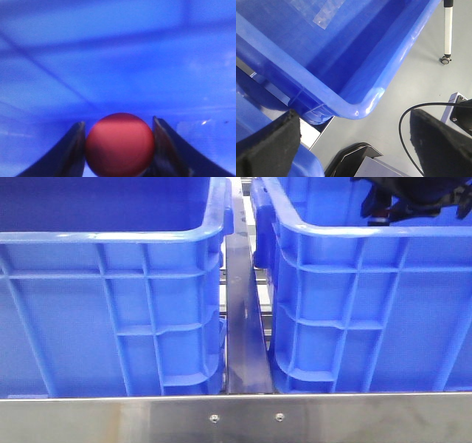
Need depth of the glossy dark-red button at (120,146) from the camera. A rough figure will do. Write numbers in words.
eleven centimetres
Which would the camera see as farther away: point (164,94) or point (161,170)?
point (164,94)
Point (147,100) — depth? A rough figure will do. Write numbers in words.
fourteen centimetres
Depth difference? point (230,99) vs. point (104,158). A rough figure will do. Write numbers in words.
three centimetres
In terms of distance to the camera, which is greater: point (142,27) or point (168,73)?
point (168,73)
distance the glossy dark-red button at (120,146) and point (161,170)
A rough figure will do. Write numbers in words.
two centimetres
